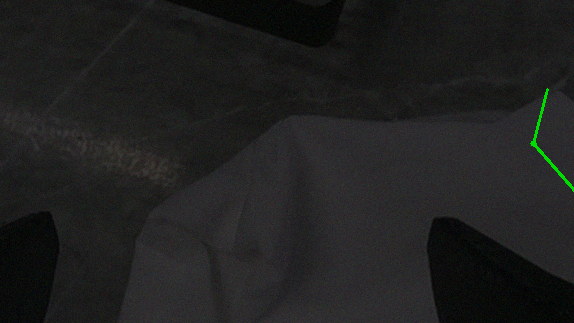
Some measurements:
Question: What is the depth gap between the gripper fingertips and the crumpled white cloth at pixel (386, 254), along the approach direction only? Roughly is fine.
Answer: 95 mm

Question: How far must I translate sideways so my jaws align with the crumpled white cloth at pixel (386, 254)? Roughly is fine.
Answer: Right: 68 mm

